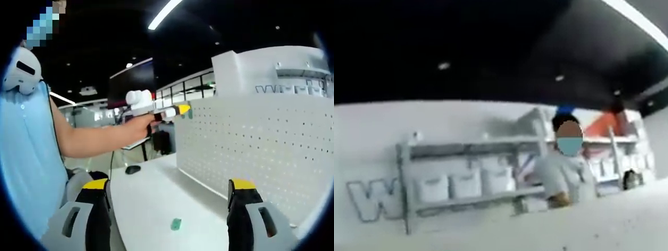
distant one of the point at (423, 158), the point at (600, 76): the point at (600, 76)
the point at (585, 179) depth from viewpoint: 144 cm
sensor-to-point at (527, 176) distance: 289 cm
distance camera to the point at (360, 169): 222 cm
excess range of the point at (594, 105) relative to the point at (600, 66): 94 cm
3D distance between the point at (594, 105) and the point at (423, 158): 313 cm
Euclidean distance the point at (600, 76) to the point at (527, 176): 193 cm
